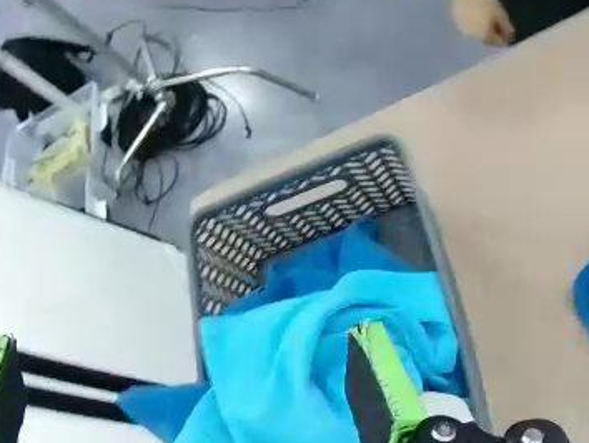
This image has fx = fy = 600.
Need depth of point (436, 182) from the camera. 0.609 meters.
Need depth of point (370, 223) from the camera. 0.597 meters.
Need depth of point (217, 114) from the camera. 2.033 meters.
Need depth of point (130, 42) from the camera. 2.428 meters.
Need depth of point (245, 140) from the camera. 1.929 meters.
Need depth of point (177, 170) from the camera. 2.032 meters.
